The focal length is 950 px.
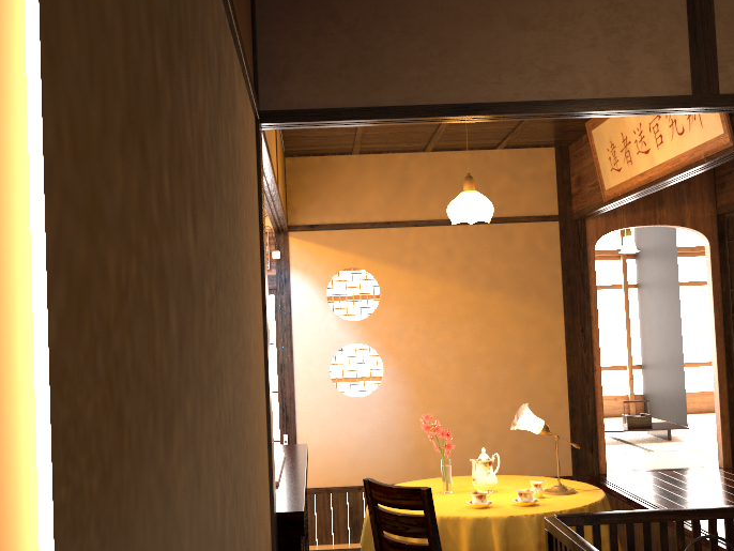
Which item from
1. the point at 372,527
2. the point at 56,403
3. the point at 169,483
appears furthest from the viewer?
the point at 372,527

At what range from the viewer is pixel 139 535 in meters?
0.94

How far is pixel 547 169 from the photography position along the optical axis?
7.59 meters

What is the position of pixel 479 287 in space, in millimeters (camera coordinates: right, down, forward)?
(887, 94, 7502)

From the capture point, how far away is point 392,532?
14.0 feet

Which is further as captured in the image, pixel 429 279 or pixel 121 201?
pixel 429 279

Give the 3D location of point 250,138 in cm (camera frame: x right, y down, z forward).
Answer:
(-39, -46, 317)

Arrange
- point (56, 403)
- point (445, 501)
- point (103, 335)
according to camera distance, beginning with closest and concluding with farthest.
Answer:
point (56, 403), point (103, 335), point (445, 501)

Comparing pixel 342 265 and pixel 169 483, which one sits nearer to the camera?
pixel 169 483

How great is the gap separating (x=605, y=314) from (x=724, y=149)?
11.6 m

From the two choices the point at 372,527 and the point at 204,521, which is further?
the point at 372,527

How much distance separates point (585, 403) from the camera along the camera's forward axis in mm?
7487

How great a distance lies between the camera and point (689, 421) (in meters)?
11.0

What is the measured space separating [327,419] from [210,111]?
5.72 metres

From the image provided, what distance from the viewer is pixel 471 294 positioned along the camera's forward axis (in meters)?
7.50

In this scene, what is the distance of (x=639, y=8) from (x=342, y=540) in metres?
4.92

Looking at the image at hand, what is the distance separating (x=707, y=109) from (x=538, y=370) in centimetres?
403

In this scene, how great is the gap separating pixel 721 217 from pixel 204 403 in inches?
270

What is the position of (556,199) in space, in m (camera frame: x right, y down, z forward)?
(1.50, -0.60, 7.58)

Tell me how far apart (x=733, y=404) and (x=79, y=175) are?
7.56m

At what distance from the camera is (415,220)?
750 cm

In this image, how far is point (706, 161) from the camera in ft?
16.4

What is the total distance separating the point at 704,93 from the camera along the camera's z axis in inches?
144
